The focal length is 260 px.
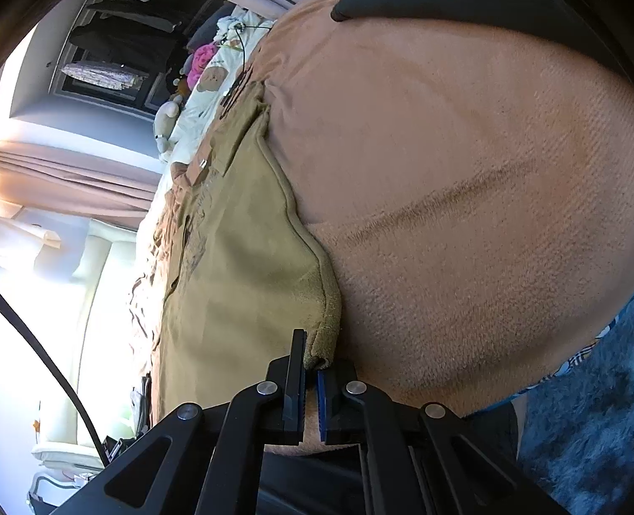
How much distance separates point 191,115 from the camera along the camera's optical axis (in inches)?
53.04

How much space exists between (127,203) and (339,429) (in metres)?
2.08

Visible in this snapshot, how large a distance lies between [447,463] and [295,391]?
0.05 meters

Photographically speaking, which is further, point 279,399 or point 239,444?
point 279,399

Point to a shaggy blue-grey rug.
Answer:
[585, 429]

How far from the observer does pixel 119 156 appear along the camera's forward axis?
1387mm

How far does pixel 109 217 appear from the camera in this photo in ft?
5.06

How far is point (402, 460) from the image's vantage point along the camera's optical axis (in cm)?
4.6

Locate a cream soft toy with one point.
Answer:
(167, 117)

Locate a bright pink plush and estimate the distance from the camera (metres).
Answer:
(202, 58), 1.175 metres

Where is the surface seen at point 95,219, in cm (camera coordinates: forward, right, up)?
(148.7, -172.9, 32.1)

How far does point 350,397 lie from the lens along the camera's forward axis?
0.07m

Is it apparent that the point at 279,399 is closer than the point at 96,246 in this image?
Yes

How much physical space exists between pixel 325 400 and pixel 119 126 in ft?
8.57

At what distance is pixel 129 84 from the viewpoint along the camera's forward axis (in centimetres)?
120.7

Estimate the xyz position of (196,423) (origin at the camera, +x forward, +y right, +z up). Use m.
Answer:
(0.058, -0.035, -0.048)

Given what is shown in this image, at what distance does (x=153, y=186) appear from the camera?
1604 mm

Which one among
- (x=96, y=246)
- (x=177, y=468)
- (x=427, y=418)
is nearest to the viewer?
(x=177, y=468)

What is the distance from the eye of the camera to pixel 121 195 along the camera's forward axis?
4.904 ft

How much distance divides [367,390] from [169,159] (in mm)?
1872
